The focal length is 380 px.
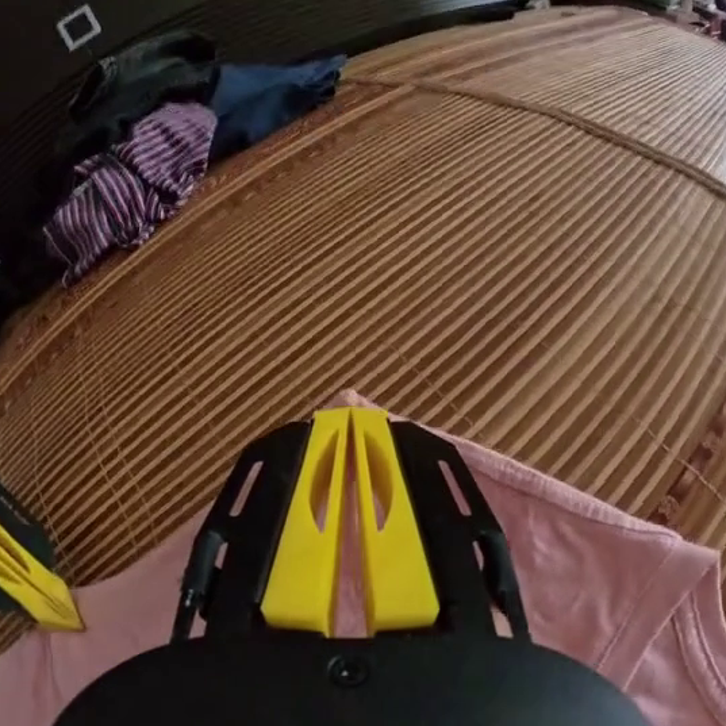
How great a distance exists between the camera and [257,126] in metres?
0.53

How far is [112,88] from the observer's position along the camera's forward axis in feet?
1.43

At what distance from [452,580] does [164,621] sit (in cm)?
22.3

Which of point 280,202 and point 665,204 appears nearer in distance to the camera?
point 665,204

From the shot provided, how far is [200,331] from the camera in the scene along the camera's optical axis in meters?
0.32

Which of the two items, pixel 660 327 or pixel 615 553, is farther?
pixel 660 327

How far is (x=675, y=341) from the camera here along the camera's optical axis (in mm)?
207

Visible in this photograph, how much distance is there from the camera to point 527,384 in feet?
0.73

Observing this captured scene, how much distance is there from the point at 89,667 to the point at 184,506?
0.483 feet

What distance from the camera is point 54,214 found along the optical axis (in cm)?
42.8

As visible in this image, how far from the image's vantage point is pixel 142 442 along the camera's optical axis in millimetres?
273

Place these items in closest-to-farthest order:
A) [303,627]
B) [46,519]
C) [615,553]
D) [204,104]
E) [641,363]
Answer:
[303,627] < [615,553] < [641,363] < [46,519] < [204,104]

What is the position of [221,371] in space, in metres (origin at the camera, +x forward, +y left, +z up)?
(0.291, 0.113, -0.006)

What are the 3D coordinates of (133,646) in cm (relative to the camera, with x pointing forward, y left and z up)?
(17.9, 14.9, -18.6)

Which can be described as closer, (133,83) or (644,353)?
(644,353)

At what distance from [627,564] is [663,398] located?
104mm

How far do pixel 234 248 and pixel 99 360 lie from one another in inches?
7.46

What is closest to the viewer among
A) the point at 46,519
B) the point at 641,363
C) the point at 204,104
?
the point at 641,363

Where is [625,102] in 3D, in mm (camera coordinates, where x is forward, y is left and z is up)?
(384, -369, 364)

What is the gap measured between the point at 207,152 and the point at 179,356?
36.5 cm

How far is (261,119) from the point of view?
0.53 m

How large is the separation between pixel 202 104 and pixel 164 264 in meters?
0.38

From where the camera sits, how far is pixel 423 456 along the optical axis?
95 millimetres
